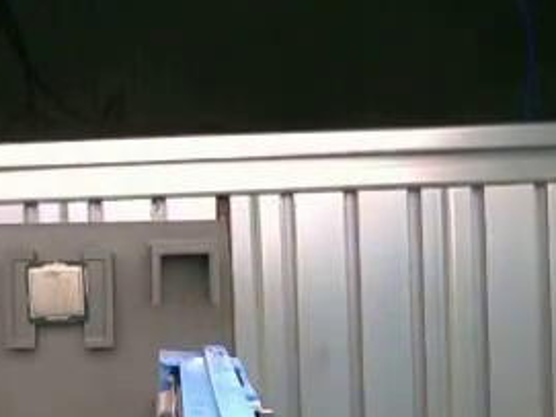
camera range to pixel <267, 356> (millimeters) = 513
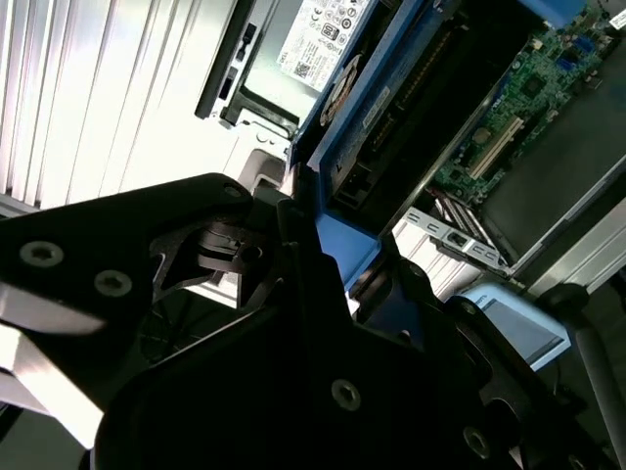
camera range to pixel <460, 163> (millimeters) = 486
